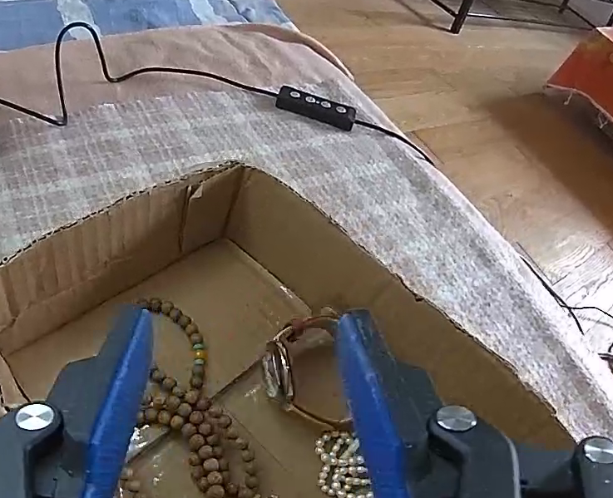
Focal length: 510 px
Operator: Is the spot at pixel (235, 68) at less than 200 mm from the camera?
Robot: No.
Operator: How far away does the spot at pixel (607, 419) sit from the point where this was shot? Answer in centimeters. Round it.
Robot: Its depth is about 30 cm.
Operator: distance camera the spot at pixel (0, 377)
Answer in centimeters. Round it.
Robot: It's roughly 16 cm from the lens.
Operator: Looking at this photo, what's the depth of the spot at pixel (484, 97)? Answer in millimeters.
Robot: Depth: 1339 mm.
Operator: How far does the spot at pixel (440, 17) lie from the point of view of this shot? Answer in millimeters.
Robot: It's roughly 1693 mm from the lens.
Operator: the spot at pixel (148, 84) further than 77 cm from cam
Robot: No.
